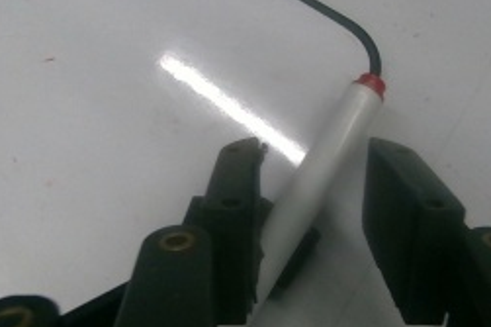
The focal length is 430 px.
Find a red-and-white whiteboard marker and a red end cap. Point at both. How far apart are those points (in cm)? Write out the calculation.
Red-and-white whiteboard marker: at (298, 206), depth: about 11.1 cm
Red end cap: at (366, 79), depth: about 12.8 cm
Offset in the image plane: about 4.2 cm
Depth offset = 12.8 - 11.1 = 1.7 cm
Straight-line distance = sqrt(offset in the image plane^2 + depth offset^2) = sqrt(4.2^2 + 1.7^2) = 4.5 cm
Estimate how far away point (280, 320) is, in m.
0.108
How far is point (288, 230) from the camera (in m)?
0.108
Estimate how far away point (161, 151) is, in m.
0.120
